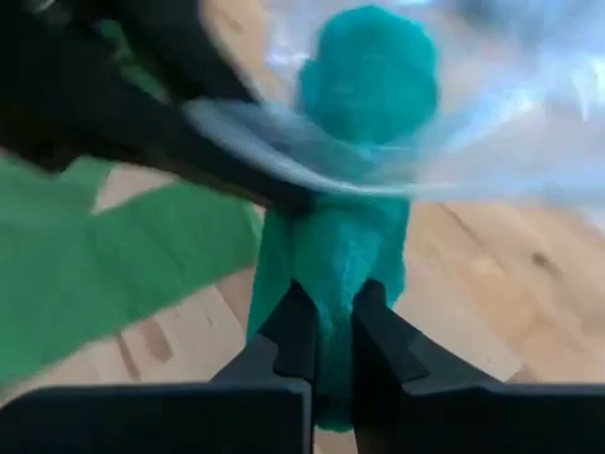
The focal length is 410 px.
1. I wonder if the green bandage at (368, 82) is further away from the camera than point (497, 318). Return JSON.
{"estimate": false}
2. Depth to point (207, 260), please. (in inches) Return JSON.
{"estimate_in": 11.4}
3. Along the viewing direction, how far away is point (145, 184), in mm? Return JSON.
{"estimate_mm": 328}
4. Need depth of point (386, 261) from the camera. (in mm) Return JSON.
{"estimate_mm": 104}
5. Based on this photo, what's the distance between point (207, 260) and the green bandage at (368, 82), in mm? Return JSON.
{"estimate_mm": 210}
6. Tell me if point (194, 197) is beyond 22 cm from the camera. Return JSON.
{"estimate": true}
